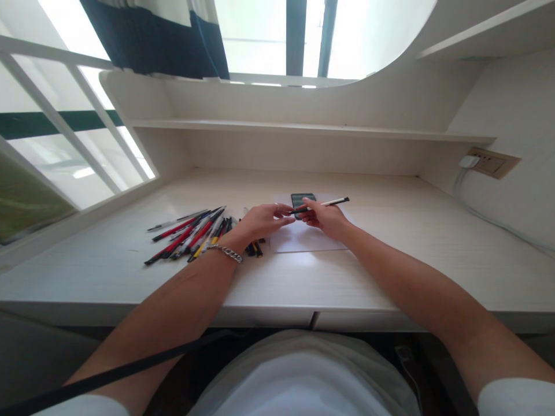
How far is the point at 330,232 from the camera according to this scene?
1.126 feet

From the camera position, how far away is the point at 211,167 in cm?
86.4

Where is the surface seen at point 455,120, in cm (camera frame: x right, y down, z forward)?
(61.4, -40.1, 54.0)

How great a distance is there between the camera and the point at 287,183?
35.44 inches

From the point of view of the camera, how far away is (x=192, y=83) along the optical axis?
63.9 centimetres

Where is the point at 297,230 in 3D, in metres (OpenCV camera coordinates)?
(0.049, 0.070, 0.423)

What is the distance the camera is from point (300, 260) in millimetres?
337

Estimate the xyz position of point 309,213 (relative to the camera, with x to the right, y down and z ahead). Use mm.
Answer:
(73, 17, 395)

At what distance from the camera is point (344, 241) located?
12.68 inches

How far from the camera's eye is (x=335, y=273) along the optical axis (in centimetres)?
30.9

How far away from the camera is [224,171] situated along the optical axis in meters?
0.876

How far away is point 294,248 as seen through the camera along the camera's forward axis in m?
0.367
